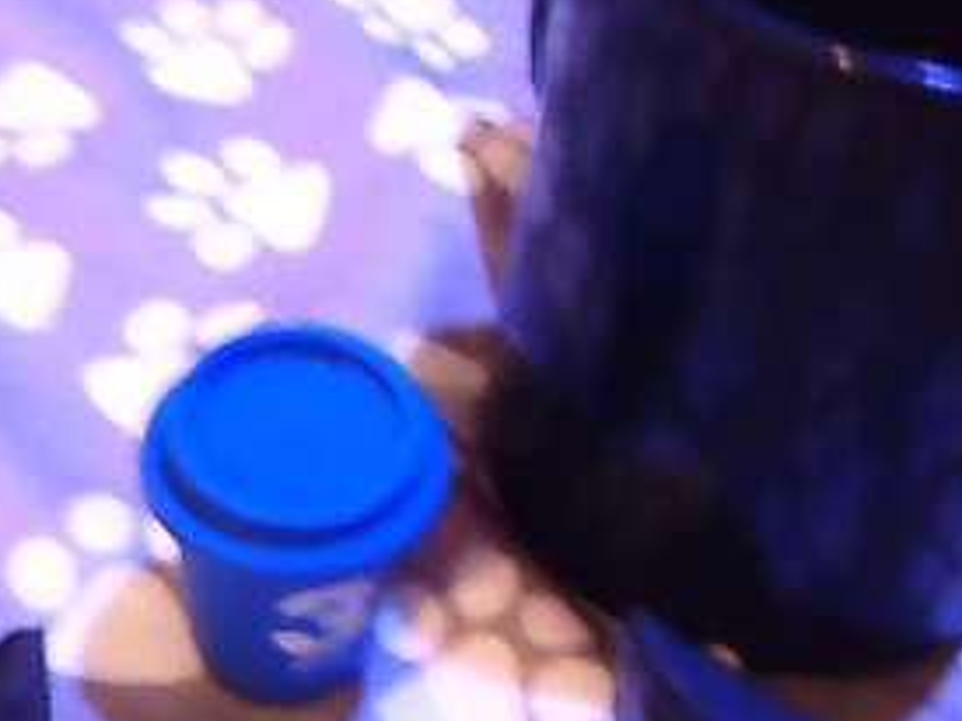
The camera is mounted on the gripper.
Before the grasp: does the capsule fit within a 5 cm grip aperture?
Options: No | Yes
Yes
How far is the cup from where the picture was taken?
Options: 15.7 cm | 8.9 cm | 27.7 cm | 5.0 cm
15.7 cm
depth from camera for the capsule
Options: 10.5 cm | 17.3 cm
17.3 cm
